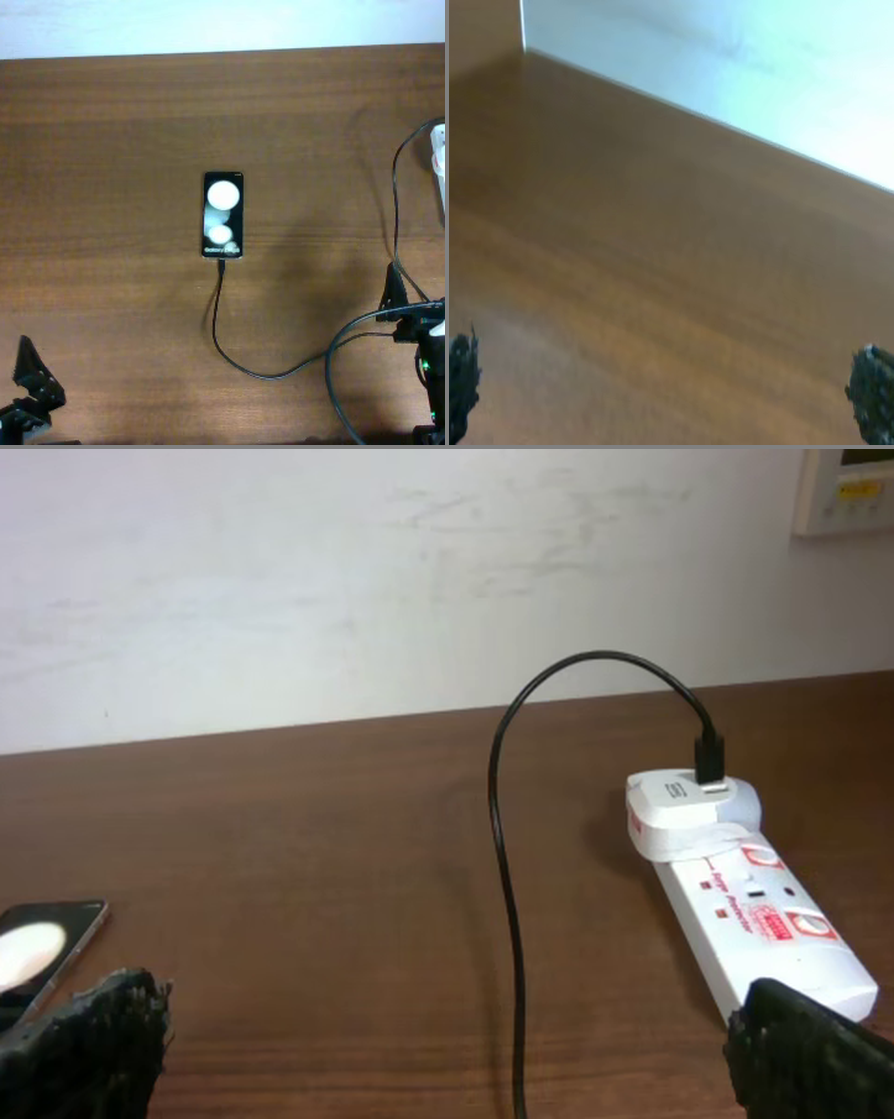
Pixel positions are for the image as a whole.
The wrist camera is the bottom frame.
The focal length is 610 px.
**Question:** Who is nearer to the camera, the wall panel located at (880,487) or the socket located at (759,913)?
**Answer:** socket

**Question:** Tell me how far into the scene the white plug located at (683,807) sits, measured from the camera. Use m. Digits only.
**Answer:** 0.334

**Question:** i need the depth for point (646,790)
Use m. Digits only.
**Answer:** 0.349

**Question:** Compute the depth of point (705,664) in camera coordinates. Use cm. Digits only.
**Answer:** 60.8

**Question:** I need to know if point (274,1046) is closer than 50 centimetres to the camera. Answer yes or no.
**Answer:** yes

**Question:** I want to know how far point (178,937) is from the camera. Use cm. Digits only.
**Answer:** 36.9

